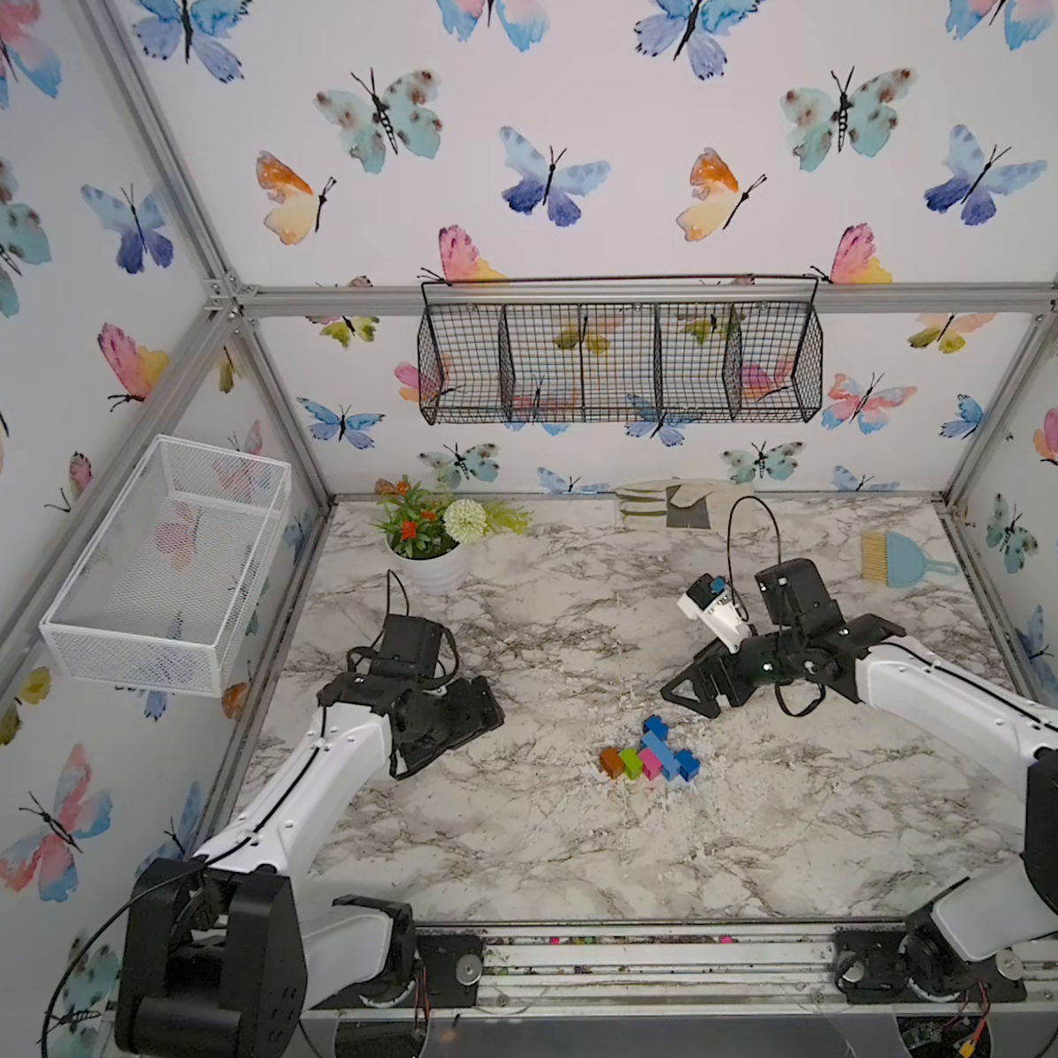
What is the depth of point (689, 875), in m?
0.83
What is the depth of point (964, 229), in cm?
90.3
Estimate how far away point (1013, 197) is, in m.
0.87
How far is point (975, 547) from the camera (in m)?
1.22
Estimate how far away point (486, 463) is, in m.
1.22
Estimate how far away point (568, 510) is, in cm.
123.9
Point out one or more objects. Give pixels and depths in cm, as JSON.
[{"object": "aluminium base rail", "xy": [672, 973], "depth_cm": 76.4}]
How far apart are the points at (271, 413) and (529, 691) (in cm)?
62.2
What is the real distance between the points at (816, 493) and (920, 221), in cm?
49.9
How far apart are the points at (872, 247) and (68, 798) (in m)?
1.18
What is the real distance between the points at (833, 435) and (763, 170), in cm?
47.1
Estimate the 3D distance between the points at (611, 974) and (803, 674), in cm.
41.7
